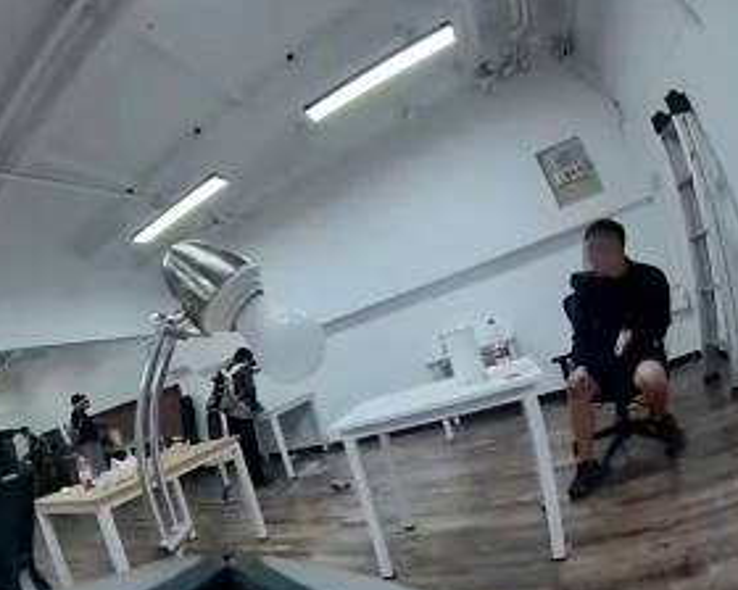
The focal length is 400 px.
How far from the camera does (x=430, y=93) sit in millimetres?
4029

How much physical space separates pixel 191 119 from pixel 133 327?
283.0cm

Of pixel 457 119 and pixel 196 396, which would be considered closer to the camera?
pixel 457 119

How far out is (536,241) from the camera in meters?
3.945

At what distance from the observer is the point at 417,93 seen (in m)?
3.970

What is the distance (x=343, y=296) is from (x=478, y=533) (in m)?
3.047

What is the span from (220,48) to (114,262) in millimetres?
3312

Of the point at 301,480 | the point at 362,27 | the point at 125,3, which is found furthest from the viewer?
the point at 301,480

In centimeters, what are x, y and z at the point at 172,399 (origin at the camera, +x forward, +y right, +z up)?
(520.8, -284.2, -152.2)

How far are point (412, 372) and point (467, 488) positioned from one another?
1915mm

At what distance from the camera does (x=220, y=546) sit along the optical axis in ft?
7.430

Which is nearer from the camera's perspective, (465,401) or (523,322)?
(465,401)

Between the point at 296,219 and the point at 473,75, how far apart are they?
7.904 feet

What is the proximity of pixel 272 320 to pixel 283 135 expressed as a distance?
13.589 ft

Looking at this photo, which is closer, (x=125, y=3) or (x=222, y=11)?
(x=125, y=3)

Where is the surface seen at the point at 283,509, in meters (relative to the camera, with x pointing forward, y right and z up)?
(2.806, -0.593, -1.690)

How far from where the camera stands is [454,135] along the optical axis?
4.150 meters

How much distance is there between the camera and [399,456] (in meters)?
3.498

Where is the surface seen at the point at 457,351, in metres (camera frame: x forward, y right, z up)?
(1.856, 0.402, -0.247)

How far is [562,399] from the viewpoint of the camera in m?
3.865

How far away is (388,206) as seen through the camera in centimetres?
437.8

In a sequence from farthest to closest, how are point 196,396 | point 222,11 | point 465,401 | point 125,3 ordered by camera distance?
point 196,396 > point 222,11 > point 125,3 > point 465,401

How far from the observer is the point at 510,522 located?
1.869 meters
